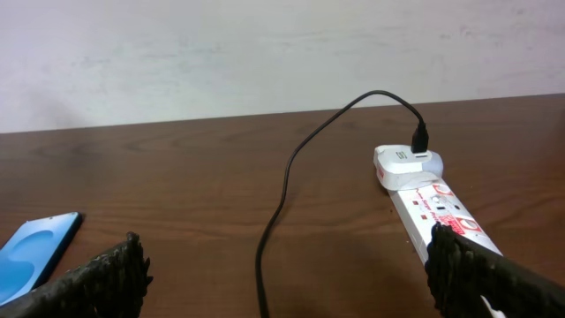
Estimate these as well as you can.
The phone at pixel 32,251 lies roughly 0.374 m from the fingertips.
